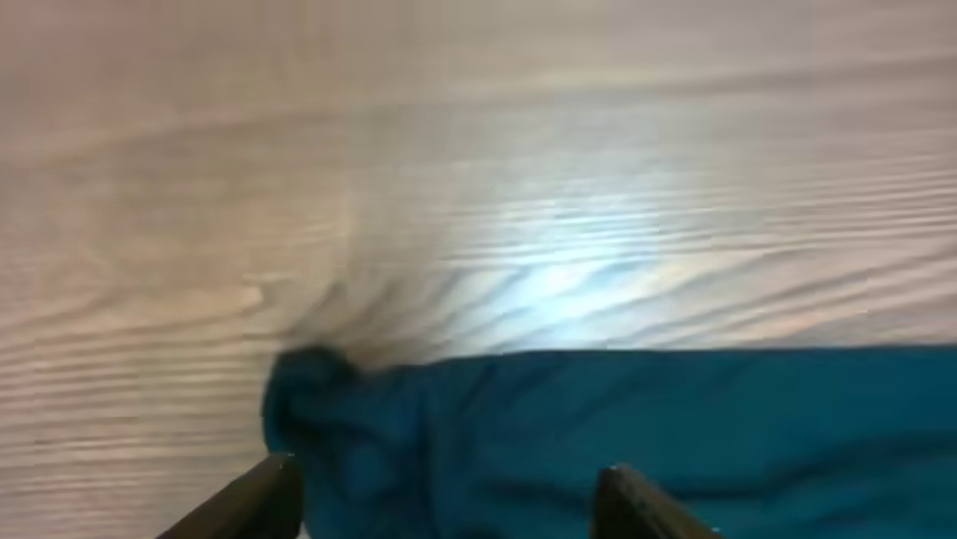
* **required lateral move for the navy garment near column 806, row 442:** right
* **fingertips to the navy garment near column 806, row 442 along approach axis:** 12.4 cm
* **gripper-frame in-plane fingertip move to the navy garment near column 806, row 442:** 17.0 cm to the right; 10.2 cm down
